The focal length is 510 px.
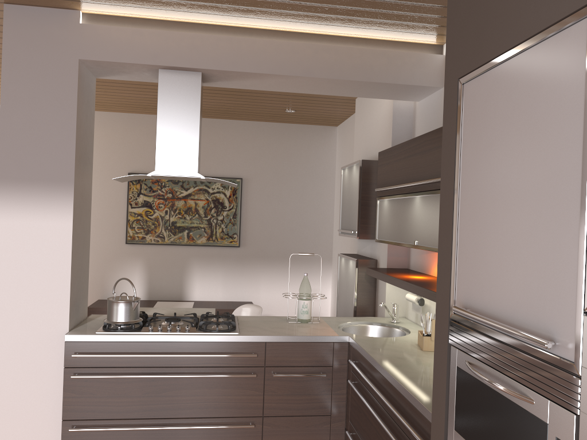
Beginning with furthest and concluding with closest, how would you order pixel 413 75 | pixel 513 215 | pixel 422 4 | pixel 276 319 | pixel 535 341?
pixel 276 319 → pixel 413 75 → pixel 422 4 → pixel 513 215 → pixel 535 341

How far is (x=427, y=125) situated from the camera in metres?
3.36

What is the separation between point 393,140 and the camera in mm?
3618

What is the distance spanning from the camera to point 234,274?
5892mm

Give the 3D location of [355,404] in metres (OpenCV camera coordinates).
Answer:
(0.34, 1.01, 2.80)

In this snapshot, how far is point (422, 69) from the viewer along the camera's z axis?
3.12m

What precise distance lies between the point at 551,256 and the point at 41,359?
2.68 metres

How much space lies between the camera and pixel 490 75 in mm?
1441

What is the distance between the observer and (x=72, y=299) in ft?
9.49

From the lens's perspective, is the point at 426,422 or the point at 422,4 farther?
the point at 422,4

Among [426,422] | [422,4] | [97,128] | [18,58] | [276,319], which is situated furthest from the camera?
[97,128]

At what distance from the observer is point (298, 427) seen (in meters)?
2.95

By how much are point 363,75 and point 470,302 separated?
1.92 metres

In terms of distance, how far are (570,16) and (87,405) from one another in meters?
2.82

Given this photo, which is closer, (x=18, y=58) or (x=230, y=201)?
(x=18, y=58)

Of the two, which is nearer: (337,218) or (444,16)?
(444,16)

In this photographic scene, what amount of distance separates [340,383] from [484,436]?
166 centimetres

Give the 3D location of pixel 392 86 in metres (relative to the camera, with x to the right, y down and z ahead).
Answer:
(0.62, -0.83, 3.16)

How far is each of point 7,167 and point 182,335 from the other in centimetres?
133

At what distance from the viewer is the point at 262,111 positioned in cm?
535

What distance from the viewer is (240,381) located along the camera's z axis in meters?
2.90

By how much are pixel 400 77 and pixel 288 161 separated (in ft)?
9.72

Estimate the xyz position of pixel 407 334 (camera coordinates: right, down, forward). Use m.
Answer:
(0.69, 0.70, 3.08)
